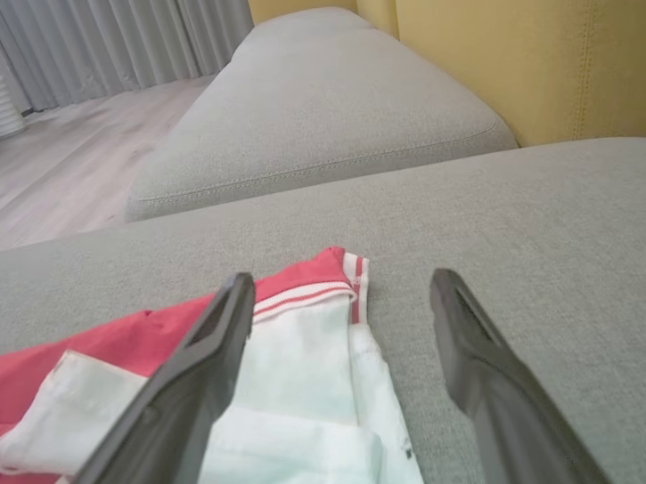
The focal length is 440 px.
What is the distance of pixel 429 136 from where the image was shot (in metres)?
0.562

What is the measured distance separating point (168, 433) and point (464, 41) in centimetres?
84.6

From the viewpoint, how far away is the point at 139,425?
6.8 cm

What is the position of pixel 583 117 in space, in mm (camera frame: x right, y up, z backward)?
(303, 145, -500)

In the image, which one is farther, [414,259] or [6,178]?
[6,178]

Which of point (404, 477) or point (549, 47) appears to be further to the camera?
point (549, 47)

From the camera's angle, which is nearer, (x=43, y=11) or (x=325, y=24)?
(x=325, y=24)

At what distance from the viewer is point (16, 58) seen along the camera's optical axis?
11.210ft

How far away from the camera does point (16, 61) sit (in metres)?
3.429

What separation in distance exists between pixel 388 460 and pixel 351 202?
0.751 ft

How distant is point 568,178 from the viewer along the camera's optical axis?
33.0 cm

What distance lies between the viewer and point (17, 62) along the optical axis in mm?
3430

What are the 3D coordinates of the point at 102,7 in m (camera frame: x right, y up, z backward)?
(-1.629, 1.734, -3.278)

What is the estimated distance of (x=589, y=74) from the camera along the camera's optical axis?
474 millimetres

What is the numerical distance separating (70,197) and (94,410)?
173.5 cm

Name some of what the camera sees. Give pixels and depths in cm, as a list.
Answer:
- yellow backrest [613,28]: 44.0 cm

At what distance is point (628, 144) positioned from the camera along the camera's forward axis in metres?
0.390

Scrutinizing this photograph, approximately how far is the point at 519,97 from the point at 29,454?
62.5 cm
